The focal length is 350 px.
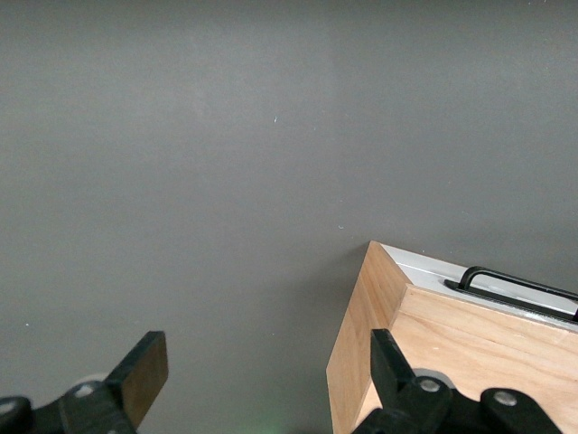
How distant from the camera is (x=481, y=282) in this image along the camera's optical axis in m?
0.470

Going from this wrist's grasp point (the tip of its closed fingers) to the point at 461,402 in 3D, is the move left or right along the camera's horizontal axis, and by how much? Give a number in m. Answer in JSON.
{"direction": "right", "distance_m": 0.062}

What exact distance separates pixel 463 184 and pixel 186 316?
0.531m

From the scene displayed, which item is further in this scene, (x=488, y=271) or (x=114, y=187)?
(x=114, y=187)

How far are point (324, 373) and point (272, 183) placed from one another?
0.363m

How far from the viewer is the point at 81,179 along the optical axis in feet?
1.925

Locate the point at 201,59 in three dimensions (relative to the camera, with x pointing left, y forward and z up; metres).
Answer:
(0.141, 0.545, 0.253)

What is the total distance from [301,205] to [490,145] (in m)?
0.321

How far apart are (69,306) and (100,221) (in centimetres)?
17.6

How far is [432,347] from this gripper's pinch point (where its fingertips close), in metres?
0.302

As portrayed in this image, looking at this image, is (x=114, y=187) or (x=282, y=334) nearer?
(x=114, y=187)

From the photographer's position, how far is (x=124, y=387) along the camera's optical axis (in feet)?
0.376

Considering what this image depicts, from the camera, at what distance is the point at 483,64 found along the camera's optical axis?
53.7cm

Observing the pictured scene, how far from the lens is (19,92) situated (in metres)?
0.561

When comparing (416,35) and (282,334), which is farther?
(282,334)

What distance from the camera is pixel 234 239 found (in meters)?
0.601

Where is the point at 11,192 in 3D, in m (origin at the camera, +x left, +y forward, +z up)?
(0.480, 0.594, 0.049)

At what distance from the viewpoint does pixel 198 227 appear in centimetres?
59.8

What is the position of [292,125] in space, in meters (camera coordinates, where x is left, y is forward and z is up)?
(-0.001, 0.561, 0.153)

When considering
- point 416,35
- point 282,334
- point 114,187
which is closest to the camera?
point 416,35

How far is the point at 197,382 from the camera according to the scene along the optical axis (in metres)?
0.658

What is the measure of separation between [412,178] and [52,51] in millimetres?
608

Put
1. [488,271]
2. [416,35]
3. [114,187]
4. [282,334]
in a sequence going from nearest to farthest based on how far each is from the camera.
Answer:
[488,271] < [416,35] < [114,187] < [282,334]

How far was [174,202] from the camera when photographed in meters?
0.590

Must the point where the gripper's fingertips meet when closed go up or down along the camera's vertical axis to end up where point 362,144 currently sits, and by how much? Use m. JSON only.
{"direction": "up", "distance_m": 0.186}

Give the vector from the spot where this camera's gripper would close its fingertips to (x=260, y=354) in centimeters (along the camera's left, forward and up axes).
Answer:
(4.7, 47.9, -18.4)

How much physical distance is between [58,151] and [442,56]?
0.639 m
